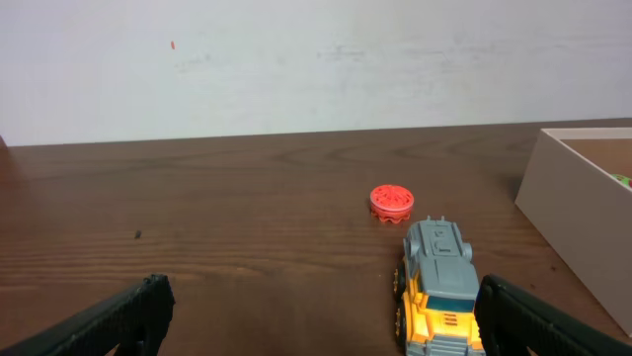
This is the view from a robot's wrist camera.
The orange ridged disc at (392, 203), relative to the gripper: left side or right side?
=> right
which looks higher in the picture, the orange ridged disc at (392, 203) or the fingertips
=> the orange ridged disc at (392, 203)
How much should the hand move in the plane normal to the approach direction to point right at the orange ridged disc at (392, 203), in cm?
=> right by 8.7, down by 12.2
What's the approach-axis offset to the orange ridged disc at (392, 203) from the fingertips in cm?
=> 25.9
